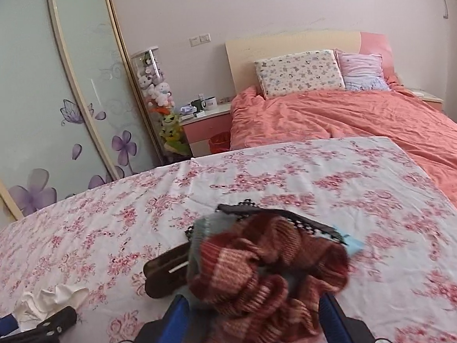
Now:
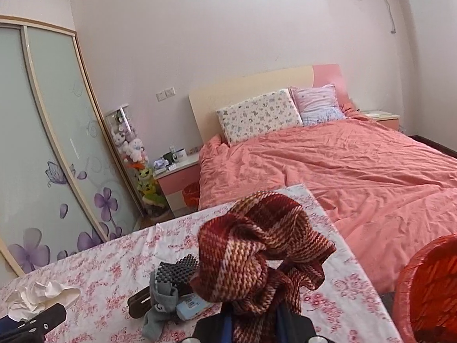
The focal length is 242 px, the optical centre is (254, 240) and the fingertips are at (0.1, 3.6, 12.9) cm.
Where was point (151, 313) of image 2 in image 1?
[187, 289]
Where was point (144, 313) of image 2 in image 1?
[170, 290]
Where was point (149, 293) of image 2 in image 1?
[187, 256]
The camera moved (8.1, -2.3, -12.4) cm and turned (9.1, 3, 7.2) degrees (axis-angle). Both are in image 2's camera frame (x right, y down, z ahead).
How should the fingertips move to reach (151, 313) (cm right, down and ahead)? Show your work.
In image 1: (187, 289)
Lens distortion: too large to triangulate
Estimated depth ≈ 27.0 cm
Right of the camera ≈ -12.8 cm
Down from the camera ≈ 9.0 cm
From the fingertips = (right, down, depth) - fingertips = (-12.8, 9.0, 27.0) - (0.1, 3.6, 12.9) = (-12.9, 5.4, 14.1) cm
Between the fingers? no
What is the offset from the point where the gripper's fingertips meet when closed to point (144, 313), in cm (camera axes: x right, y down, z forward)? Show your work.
In image 1: (170, 290)
Lens distortion: too large to triangulate
Estimated depth ≈ 28.6 cm
Right of the camera ≈ -14.7 cm
Down from the camera ≈ 9.7 cm
From the fingertips = (right, down, depth) - fingertips = (-14.7, 9.7, 28.6) - (0.1, 3.6, 12.9) = (-14.8, 6.1, 15.7) cm
Between the fingers? no
